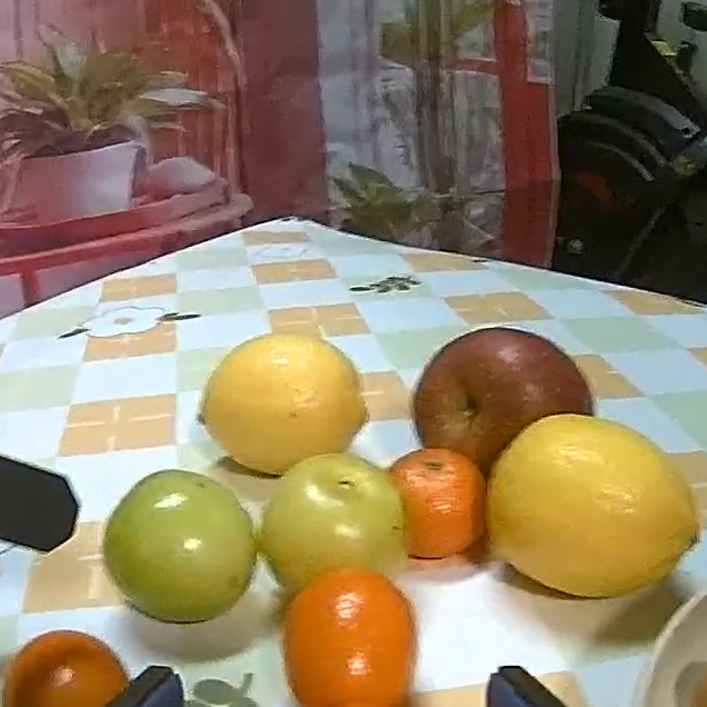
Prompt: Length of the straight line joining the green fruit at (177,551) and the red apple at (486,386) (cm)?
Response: 11.9

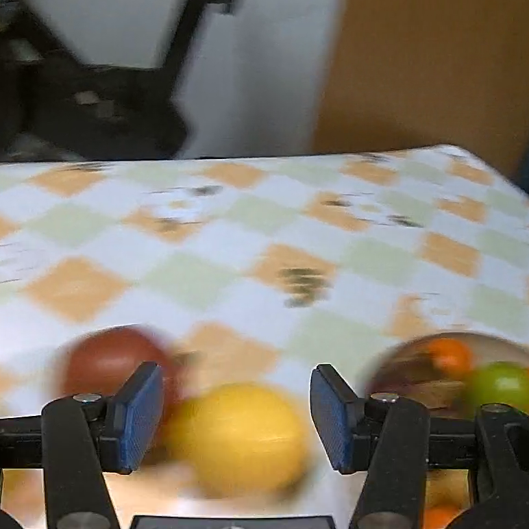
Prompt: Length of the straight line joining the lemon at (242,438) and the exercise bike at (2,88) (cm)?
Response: 100.8

